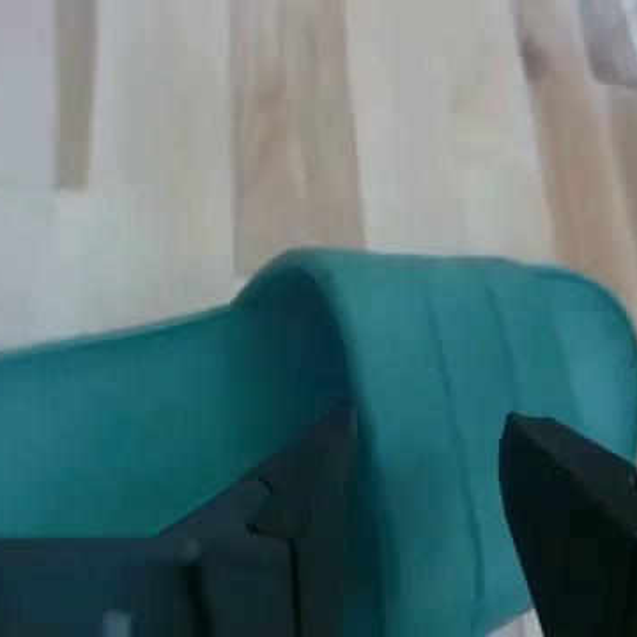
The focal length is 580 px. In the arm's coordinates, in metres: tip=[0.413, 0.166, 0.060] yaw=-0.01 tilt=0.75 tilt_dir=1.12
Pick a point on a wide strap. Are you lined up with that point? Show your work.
Wide strap: pixel (452, 356)
Going straight down, the gripper lands at: (402, 426)
Gap right in the image: about 0.014 m
Gap up in the image: about 0.017 m
Image right, in the arm's axes = (cos(yaw), sin(yaw)) = (cos(-0.01), sin(-0.01)) = (1.000, -0.010)
Image up, in the arm's axes = (-sin(yaw), cos(yaw)) = (0.010, 1.000)
Move = gap right * image right + gap up * image up = 0.014 * (1.000, -0.010) + 0.017 * (0.010, 1.000) = (0.014, 0.017) m
New position = tip + move = (0.413, 0.166) + (0.014, 0.017) = (0.427, 0.183) m
Length of the move = sqrt(0.014^2 + 0.017^2) = 0.022 m
Lined up (within 0.02 m)? 0.022 >= 0.02, so no
